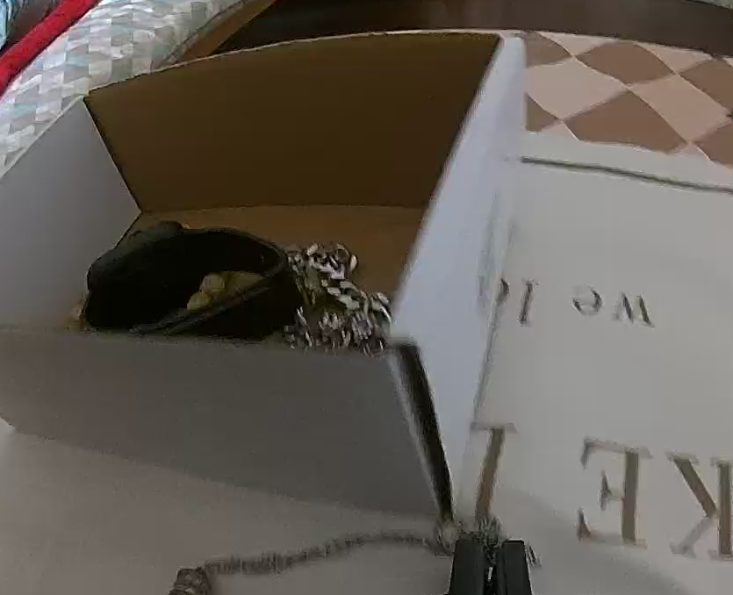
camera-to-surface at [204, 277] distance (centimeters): 19
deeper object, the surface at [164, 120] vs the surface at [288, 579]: surface at [164, 120]
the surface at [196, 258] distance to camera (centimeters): 19
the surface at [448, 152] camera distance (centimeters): 18
